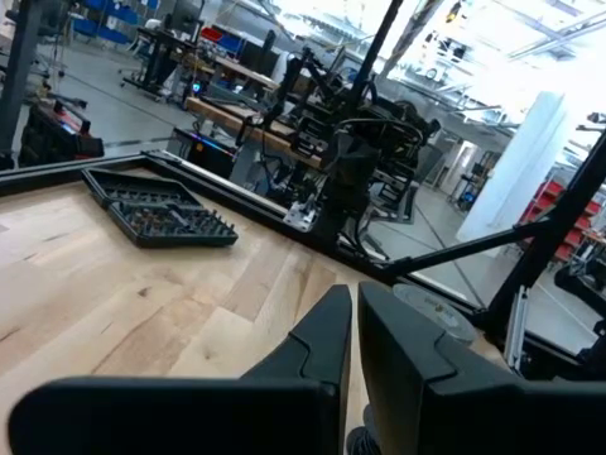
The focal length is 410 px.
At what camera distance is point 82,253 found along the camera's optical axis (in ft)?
1.451

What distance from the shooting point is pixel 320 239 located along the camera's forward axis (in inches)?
30.69

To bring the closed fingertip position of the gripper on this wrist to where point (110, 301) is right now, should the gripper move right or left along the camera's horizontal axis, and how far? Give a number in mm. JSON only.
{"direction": "left", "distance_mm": 196}

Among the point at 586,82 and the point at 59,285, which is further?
the point at 586,82

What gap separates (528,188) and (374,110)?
488.7 centimetres

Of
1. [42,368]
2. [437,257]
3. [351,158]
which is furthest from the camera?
[437,257]

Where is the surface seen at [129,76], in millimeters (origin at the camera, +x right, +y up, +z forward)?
(-2414, 2101, 5758)

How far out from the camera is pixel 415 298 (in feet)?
1.986

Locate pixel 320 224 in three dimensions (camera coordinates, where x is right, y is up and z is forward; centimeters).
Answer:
(3.3, 0.6, 77.5)

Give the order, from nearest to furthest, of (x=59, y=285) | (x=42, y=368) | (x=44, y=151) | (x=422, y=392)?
1. (x=422, y=392)
2. (x=42, y=368)
3. (x=59, y=285)
4. (x=44, y=151)

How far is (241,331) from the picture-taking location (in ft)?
1.434

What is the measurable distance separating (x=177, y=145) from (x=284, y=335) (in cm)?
238.3

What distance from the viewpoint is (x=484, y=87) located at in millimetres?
5092

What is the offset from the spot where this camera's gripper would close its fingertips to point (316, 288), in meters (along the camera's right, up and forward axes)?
(0.007, -0.072, 0.508)

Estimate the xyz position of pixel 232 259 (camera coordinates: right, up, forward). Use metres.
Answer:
(-0.099, -0.046, 0.586)

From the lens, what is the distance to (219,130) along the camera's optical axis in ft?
8.482

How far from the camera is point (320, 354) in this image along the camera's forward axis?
6.6 cm

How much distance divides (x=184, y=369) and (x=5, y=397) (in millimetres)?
126

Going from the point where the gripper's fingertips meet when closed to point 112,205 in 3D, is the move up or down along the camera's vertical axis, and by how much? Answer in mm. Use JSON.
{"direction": "up", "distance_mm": 49}

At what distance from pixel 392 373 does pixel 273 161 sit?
2.421m

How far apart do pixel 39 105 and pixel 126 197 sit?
211.7 cm

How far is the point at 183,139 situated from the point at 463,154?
3892mm

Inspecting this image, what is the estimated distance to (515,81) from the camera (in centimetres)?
495.3

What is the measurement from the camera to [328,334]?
7.4cm

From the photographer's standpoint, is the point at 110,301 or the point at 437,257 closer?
the point at 110,301

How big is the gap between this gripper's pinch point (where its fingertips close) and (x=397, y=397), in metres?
0.038
